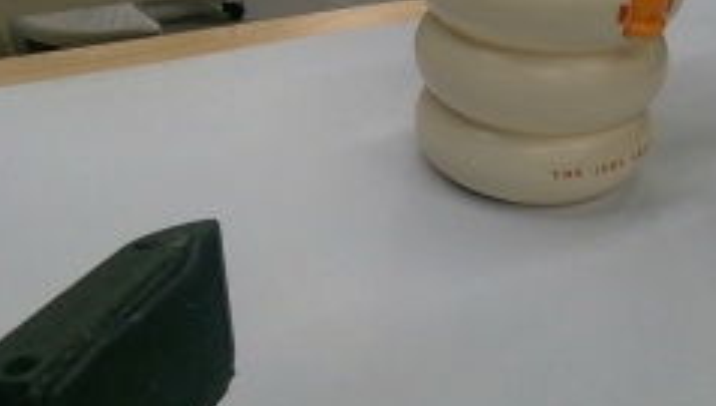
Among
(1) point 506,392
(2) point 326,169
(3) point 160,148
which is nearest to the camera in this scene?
(1) point 506,392

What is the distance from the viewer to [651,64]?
0.748ft

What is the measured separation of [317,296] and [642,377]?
0.108 m

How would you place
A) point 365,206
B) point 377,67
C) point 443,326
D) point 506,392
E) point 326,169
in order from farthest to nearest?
1. point 377,67
2. point 326,169
3. point 365,206
4. point 443,326
5. point 506,392

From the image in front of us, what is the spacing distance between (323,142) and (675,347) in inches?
7.03

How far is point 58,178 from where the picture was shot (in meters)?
0.293

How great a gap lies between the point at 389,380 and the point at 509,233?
82mm

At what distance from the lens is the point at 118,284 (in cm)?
7.6

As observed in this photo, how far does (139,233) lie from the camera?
0.849ft

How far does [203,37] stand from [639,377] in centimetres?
36.7

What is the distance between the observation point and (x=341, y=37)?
415 millimetres

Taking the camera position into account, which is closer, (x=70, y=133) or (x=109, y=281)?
(x=109, y=281)

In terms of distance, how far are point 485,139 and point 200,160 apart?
0.420ft

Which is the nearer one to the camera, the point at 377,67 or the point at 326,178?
the point at 326,178

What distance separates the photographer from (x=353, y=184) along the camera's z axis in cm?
27.8

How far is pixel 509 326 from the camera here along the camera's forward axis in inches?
8.14

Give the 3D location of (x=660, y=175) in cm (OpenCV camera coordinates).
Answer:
(13.3, -1.2, 27.2)

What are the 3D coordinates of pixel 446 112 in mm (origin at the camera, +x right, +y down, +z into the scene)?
(36, -36, 259)

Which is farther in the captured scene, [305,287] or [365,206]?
[365,206]

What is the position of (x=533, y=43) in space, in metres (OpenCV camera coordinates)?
(0.061, -0.055, 0.218)

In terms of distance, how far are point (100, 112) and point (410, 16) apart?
0.242m

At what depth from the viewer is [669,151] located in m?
0.288

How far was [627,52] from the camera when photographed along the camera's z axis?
0.221 meters
